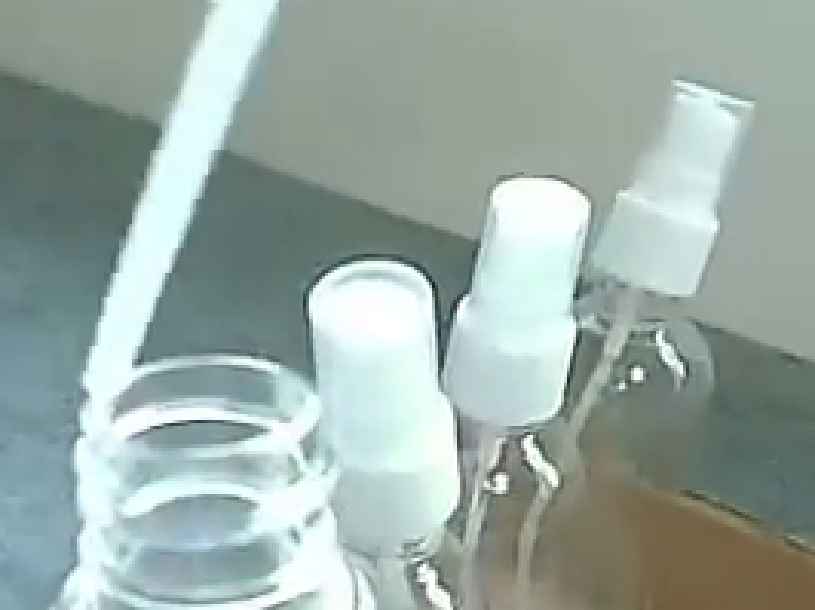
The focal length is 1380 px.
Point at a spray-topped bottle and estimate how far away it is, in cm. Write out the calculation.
Position in the image: (641, 381)
Edges: (619, 476), (700, 86)
Span in pixels = √((700 − 619)² + (476 − 86)²) = 398 px
Physical span ≈ 8.5 cm
Depth = focal length × physical span ÷ span in pixels = 1380 × 8.5 ÷ 398 = 29.5 cm
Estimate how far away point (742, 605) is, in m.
0.341
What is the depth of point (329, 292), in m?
0.198
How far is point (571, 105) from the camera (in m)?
0.491
